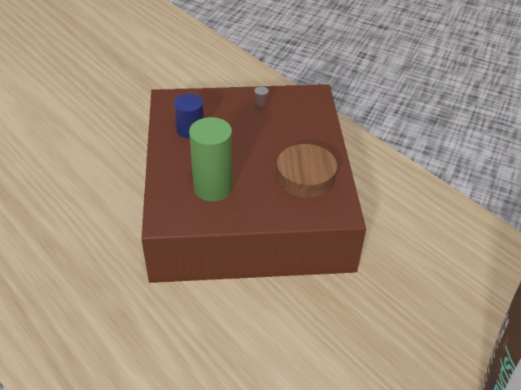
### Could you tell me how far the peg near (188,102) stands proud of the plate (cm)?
about 1.6 cm

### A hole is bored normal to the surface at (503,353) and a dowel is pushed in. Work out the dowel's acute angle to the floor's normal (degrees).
about 86 degrees

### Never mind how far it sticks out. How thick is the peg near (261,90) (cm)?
about 0.7 cm

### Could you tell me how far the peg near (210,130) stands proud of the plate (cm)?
about 3.1 cm

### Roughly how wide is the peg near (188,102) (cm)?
about 1.3 cm

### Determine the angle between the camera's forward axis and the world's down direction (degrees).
about 44 degrees

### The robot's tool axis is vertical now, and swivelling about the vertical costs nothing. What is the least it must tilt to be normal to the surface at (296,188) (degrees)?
about 90 degrees

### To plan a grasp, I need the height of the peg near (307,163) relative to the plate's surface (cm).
about 0.8 cm

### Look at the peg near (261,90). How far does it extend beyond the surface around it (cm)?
about 0.9 cm

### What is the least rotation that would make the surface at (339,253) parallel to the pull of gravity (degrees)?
about 0 degrees

